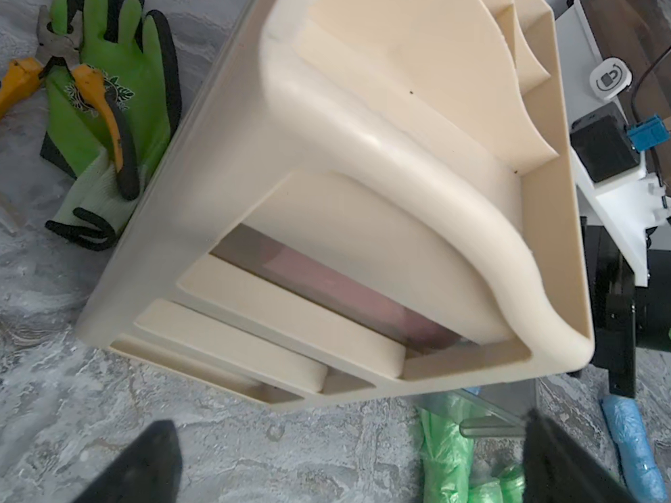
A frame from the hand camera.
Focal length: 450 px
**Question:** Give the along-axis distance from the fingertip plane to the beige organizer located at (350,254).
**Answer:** About 6.0 cm along the axis.

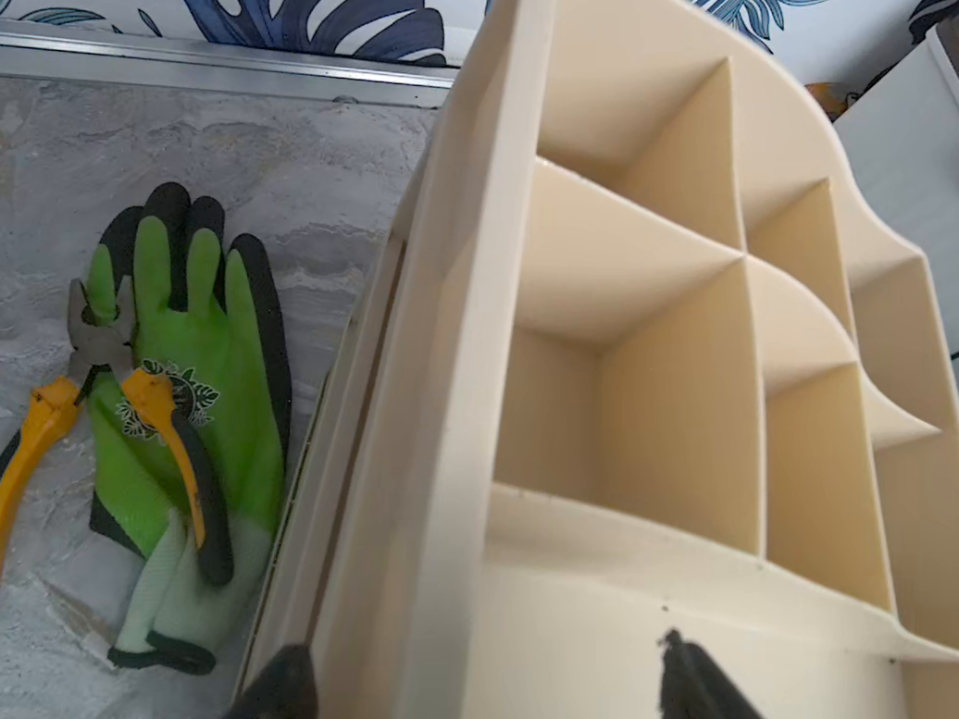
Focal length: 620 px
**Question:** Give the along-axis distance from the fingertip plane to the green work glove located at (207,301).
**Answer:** About 24.8 cm along the axis.

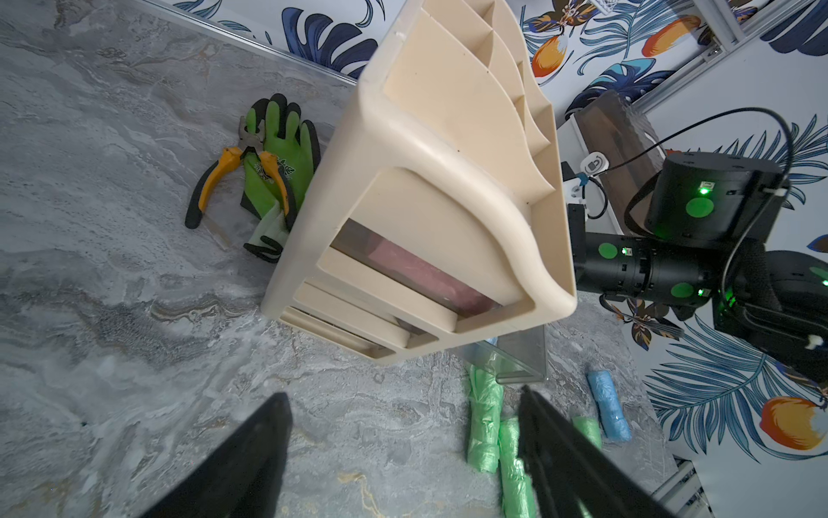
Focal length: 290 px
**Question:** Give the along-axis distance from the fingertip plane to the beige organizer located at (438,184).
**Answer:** About 4.8 cm along the axis.

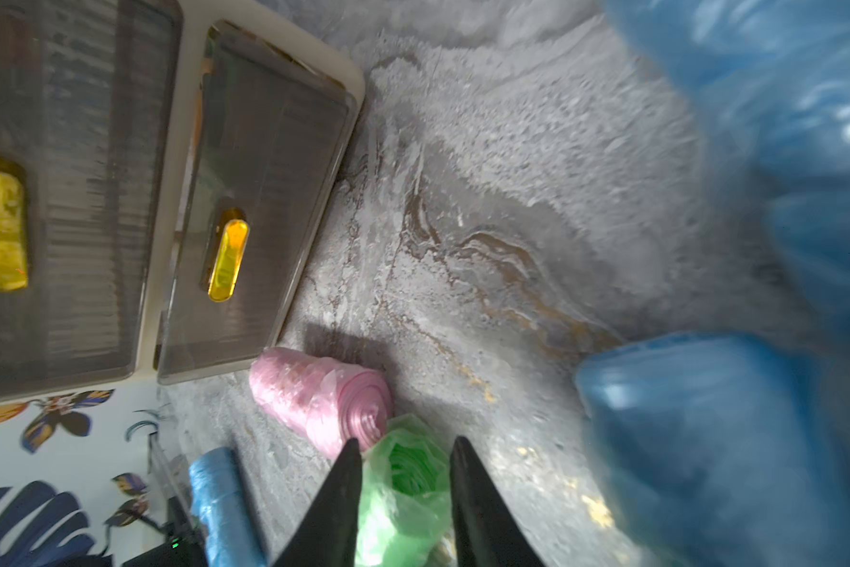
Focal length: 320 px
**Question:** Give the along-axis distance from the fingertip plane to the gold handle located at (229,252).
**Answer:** About 8.8 cm along the axis.

